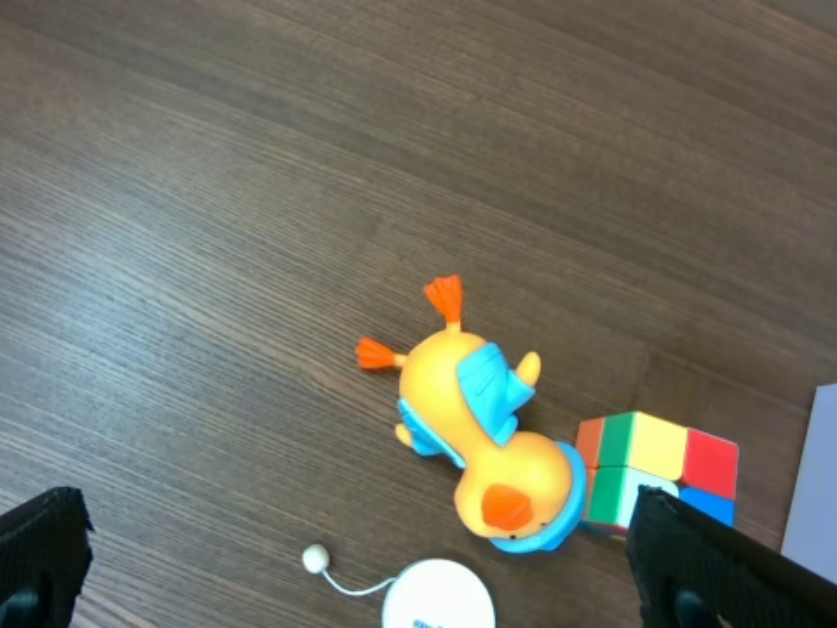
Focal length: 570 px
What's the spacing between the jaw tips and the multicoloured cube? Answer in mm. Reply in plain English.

The separation between the fingertips and the multicoloured cube measures 188 mm.

